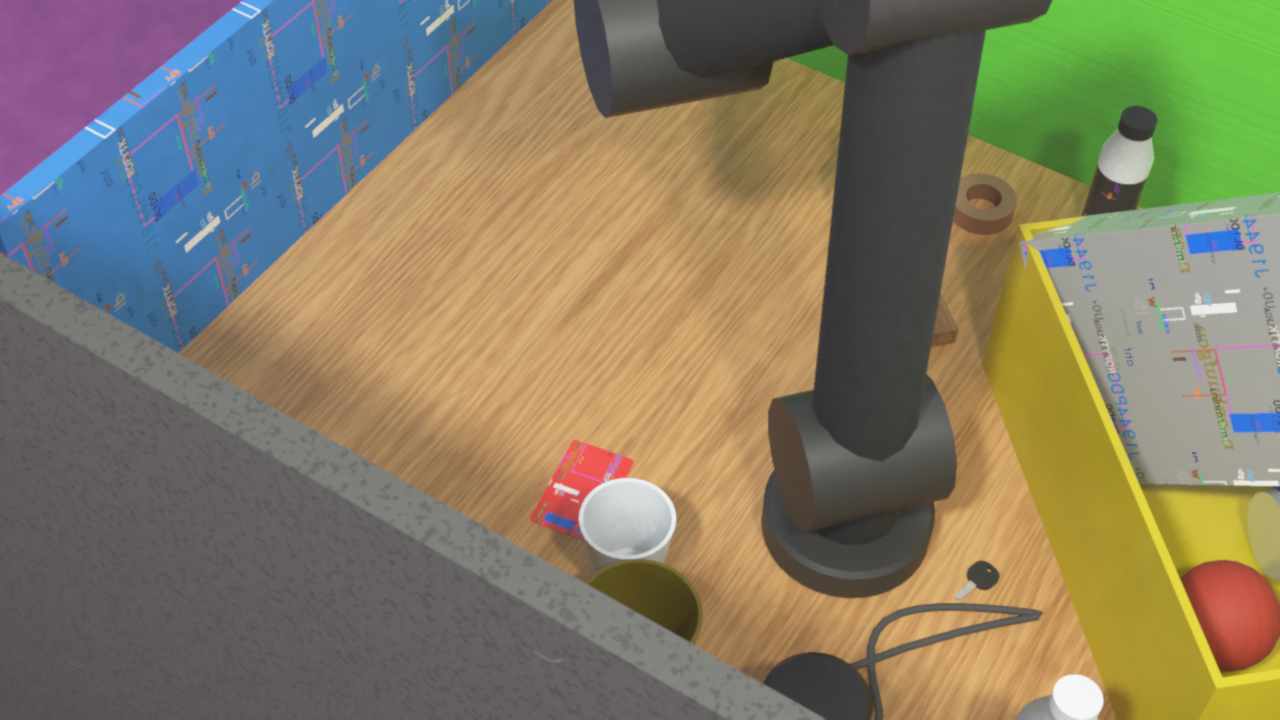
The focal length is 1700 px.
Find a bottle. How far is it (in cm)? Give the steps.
Position in the image: (1123, 164)
Edges: (1099, 156), (1149, 172)
Apparent size = sqrt((1149 - 1099)^2 + (172 - 156)^2) = 52 px
True size ≈ 4.4 cm
Distance from the camera = focal length * true size / apparent size = 1700 * 4.4 / 52 = 143.8 cm
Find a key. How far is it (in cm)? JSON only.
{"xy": [979, 578], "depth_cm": 129.9}
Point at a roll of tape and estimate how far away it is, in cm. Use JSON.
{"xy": [987, 192], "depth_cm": 155.0}
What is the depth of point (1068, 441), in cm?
125.6
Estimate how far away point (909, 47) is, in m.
0.938
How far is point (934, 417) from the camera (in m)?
1.209
